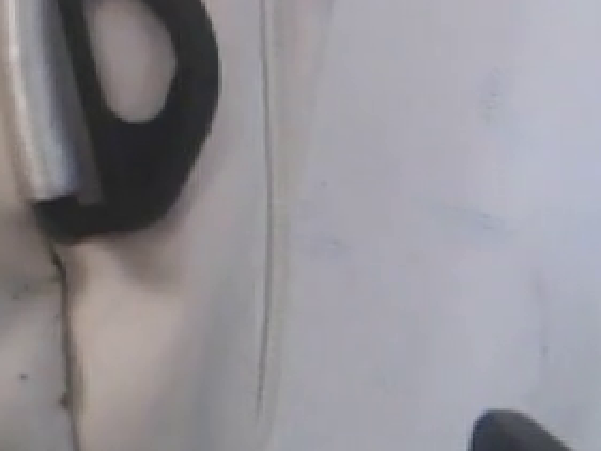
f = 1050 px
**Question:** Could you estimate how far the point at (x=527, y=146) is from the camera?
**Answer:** About 40.8 centimeters.

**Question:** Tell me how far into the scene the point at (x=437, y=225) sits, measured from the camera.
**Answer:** About 38.6 centimeters.

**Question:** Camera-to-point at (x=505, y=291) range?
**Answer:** About 39.1 centimeters.

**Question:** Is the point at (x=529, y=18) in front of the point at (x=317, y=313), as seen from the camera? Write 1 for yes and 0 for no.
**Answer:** 0

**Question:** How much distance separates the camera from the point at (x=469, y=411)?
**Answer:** About 37.4 centimeters.

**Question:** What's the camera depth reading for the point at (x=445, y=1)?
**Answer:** About 40.9 centimeters.

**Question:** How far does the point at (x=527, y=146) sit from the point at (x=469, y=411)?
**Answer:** About 10.4 centimeters.

